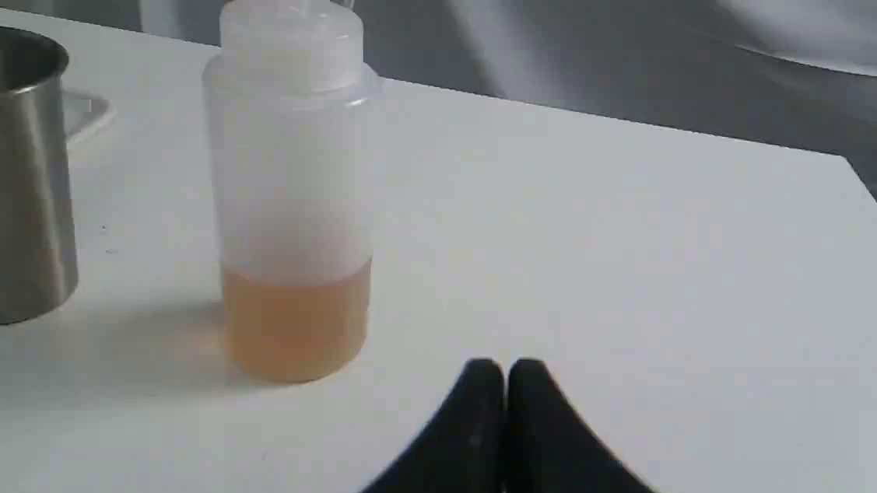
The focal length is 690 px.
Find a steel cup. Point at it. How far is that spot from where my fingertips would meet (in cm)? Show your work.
Where the fingertips would meet: pixel (511, 416), depth ~ 12.1 cm
Steel cup: pixel (30, 178), depth ~ 31.3 cm
Ahead = object depth - fingertip depth = 31.3 - 12.1 = 19.2 cm
Right of the fingertips ~ -21.2 cm
Down from the fingertips ~ -6.5 cm
Distance = sqrt(ahead**2 + right**2 + down**2) = sqrt(19.2**2 + (-21.2)**2 + (-6.5)**2) = 29.3 cm
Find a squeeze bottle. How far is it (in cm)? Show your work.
Position in the image: (291, 217)
Opposite edges: (215, 191), (366, 191)
Span in the image = 366 - 215 = 151 px
Real span ~ 6.3 cm
Depth = focal length * real span / span in the image = 690 * 6.3 / 151 = 28.8 cm
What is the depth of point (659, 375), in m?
0.40
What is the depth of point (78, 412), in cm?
30.9
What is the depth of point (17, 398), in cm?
30.9
